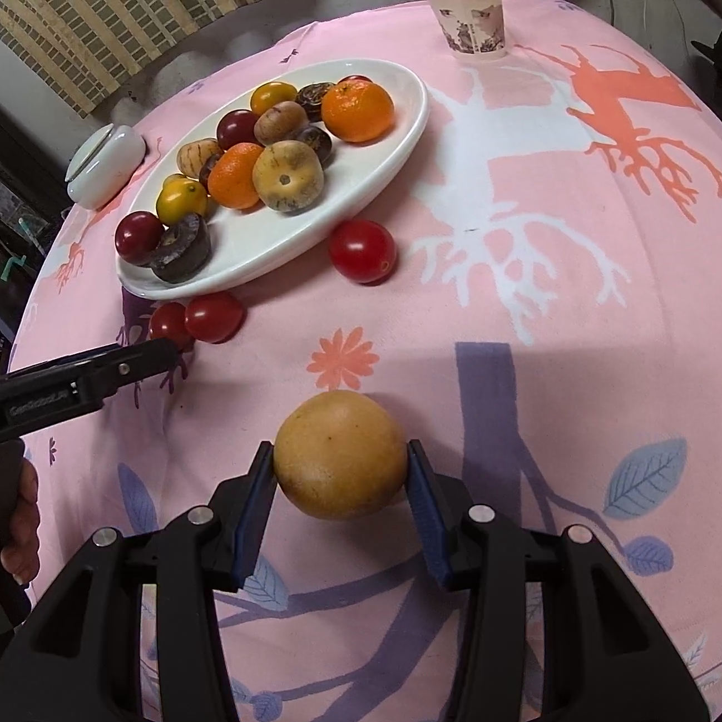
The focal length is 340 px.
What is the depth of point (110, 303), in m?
0.256
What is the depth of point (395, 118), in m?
0.185
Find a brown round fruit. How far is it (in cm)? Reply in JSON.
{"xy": [339, 450], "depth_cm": 10.2}
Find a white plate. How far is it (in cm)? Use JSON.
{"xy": [345, 197], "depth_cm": 13.6}
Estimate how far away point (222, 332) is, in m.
0.176
